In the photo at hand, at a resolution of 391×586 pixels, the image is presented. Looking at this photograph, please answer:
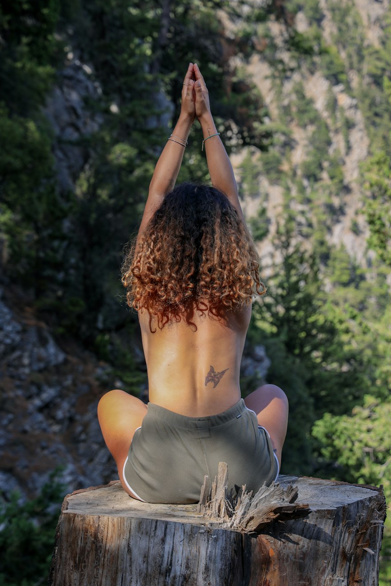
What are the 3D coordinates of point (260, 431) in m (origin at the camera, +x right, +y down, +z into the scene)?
(0.24, 0.51, 2.09)

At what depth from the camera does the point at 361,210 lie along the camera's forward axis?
25.8ft

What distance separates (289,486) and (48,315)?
7.52m

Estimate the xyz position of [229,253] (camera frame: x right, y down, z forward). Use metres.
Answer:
(0.12, -0.14, 2.02)

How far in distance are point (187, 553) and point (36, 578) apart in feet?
8.47

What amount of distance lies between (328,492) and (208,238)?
105 cm

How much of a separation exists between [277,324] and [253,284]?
15.2 metres

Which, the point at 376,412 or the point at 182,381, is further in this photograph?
the point at 376,412

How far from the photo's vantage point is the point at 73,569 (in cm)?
177

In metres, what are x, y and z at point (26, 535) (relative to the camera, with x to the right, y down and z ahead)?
(-1.09, 1.57, 3.66)

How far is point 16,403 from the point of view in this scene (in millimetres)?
6990

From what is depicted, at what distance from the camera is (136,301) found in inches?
82.3

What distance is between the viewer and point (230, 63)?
38.5 ft

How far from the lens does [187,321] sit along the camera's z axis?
204cm

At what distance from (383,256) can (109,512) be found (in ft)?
22.5

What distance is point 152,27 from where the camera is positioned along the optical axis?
11.0 metres

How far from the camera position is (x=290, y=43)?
12.2 m

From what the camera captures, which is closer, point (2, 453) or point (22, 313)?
point (2, 453)

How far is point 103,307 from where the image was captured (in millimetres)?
9065

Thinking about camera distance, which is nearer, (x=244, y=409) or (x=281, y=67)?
(x=244, y=409)

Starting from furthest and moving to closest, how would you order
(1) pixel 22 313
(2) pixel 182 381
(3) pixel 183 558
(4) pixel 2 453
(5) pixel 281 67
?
(5) pixel 281 67
(1) pixel 22 313
(4) pixel 2 453
(2) pixel 182 381
(3) pixel 183 558

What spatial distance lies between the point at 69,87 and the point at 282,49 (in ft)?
16.5

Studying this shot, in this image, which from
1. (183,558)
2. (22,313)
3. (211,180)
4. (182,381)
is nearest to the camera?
(183,558)
